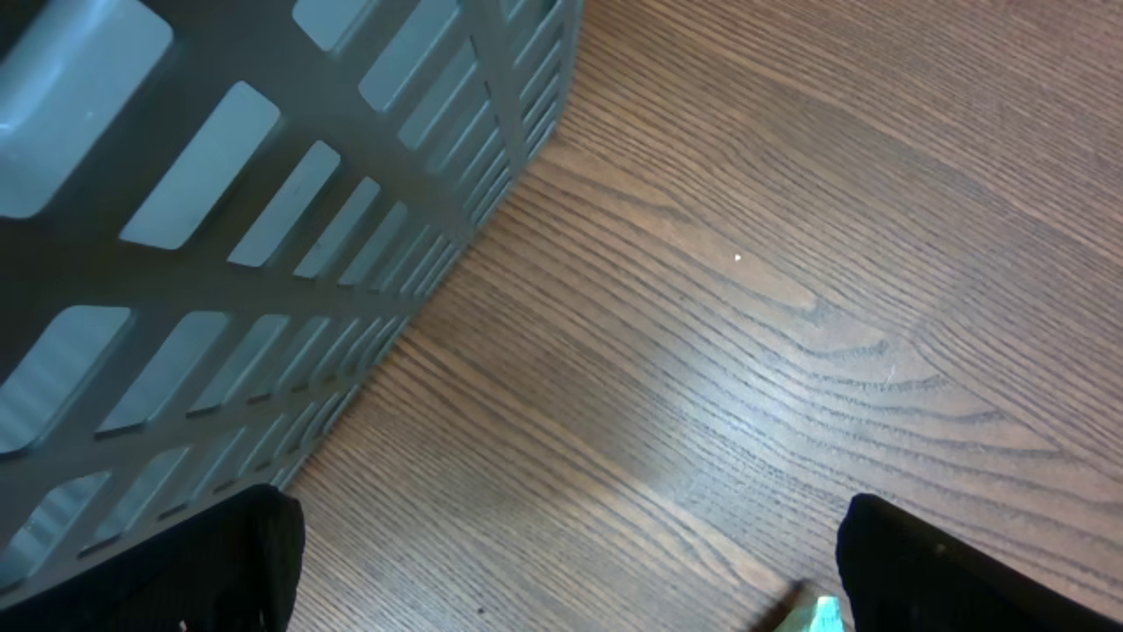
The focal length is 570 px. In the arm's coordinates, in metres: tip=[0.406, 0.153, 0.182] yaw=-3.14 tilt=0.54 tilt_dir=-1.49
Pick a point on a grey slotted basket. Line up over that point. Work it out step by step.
Grey slotted basket: at (200, 297)
Going straight down, the gripper lands at: (579, 418)
Offset right in the image: about -0.073 m
Offset up in the image: about 0.038 m
Image right, in the arm's axes = (cos(yaw), sin(yaw)) = (cos(-3.14), sin(-3.14)) = (-1.000, -0.002)
Image up, in the arm's axes = (-sin(yaw), cos(yaw)) = (0.002, -1.000)
Move = offset right * image right + offset up * image up = -0.073 * (-1.000, -0.002) + 0.038 * (0.002, -1.000) = (0.073, -0.038) m
Target = tip + move = (0.406, 0.153) + (0.073, -0.038) = (0.479, 0.115) m
Length of the move = sqrt(0.073^2 + (-0.038)^2) = 0.082 m
Lined up to begin with (within 0.02 m)? 0.082 >= 0.02, so no
